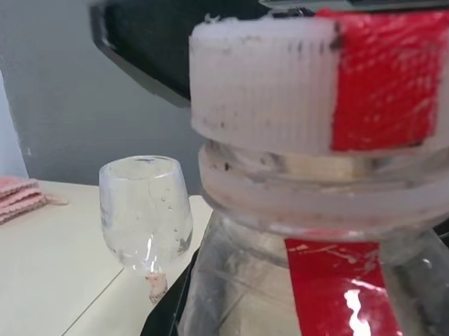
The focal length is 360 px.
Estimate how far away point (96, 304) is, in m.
0.383
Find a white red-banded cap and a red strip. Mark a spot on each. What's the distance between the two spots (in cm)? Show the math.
White red-banded cap: at (332, 83), depth ≈ 5.8 cm
Red strip: at (392, 53), depth ≈ 5.6 cm
Difference in the image plane ≈ 1.0 cm
Depth difference = 5.8 - 5.6 = 0.2 cm
Straight-line distance = √(difference in the image plane² + depth difference²) = √(1.0² + 0.2²) = 1.0 cm
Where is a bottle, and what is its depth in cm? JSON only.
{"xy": [314, 107], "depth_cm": 5.9}
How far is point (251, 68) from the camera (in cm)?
6.1
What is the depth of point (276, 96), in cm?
6.0
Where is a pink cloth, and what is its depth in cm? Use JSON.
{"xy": [7, 197], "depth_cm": 56.5}
